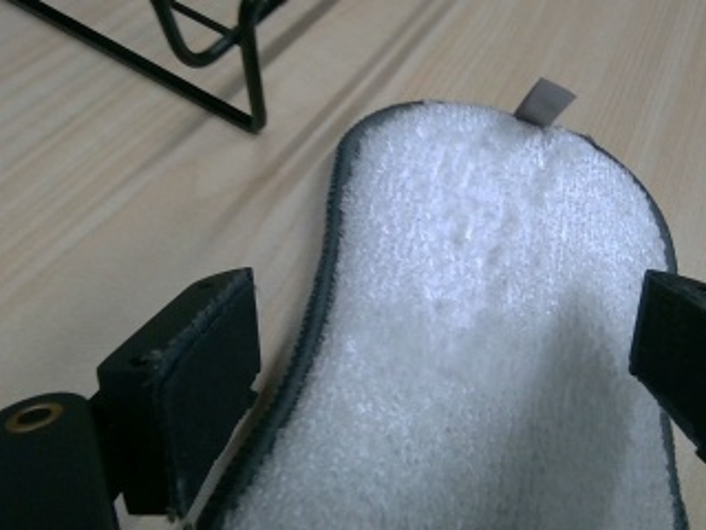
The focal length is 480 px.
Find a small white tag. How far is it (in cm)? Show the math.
Position in the image: (546, 102)
Endpoints: (530, 93), (557, 116)
Size in pixels = sqrt((557 - 530)^2 + (116 - 93)^2) = 35 px
Real size ≈ 1.1 cm
Distance = focal length * real size / size in pixels = 480 * 1.1 / 35 = 15.1 cm
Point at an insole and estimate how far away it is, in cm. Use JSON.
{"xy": [488, 308], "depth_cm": 12.1}
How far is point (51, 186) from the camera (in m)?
0.123
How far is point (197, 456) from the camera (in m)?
0.068
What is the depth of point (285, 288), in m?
0.122
